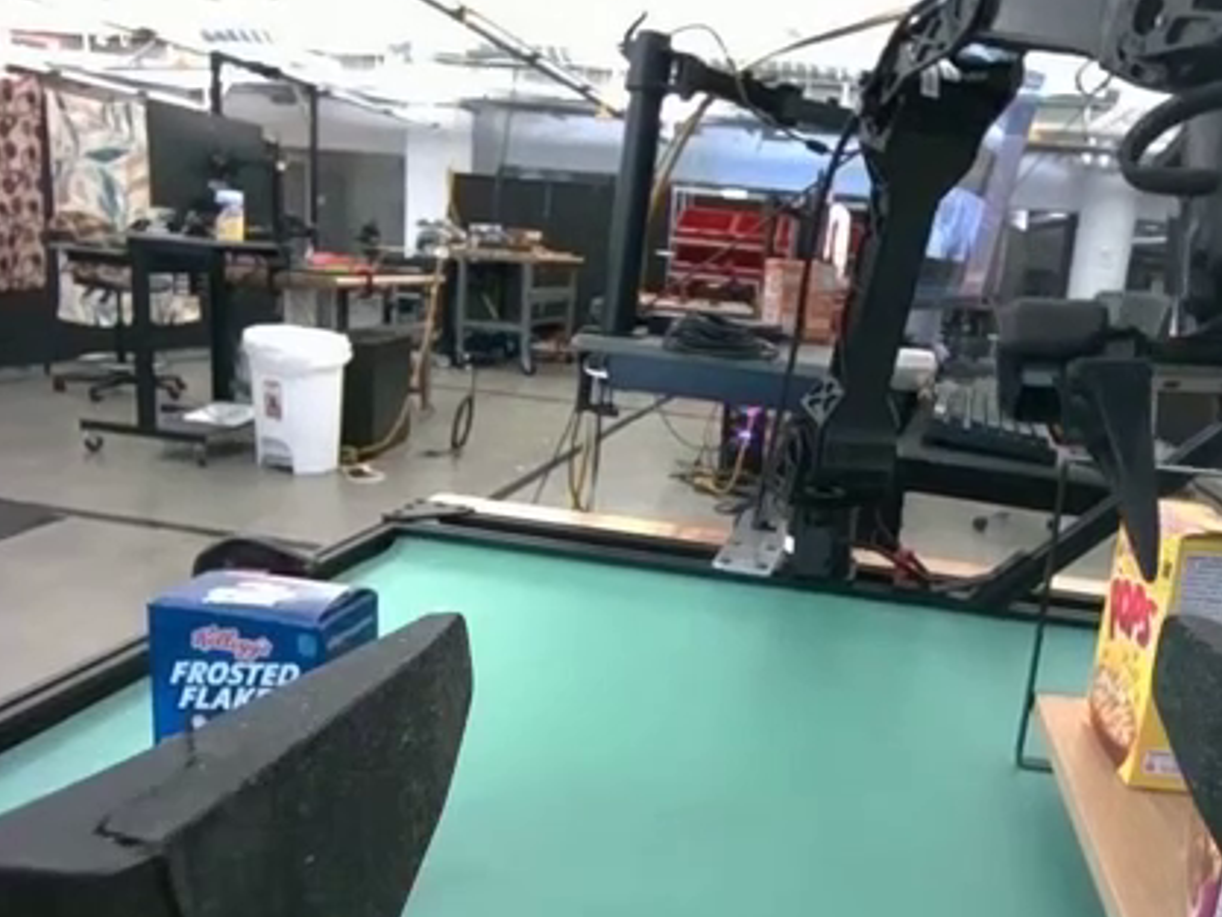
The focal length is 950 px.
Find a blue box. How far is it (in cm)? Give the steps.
Pixel: (250, 628)
Edges: (152, 673), (340, 584)
Size in the image = √((340 - 152)² + (673 - 584)²) = 208 px
True size ≈ 7.6 cm
Depth = focal length · true size / size in the image = 950 · 7.6 / 208 = 34.7 cm
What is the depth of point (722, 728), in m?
0.556
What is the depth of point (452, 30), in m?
5.147
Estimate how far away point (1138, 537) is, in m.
0.375
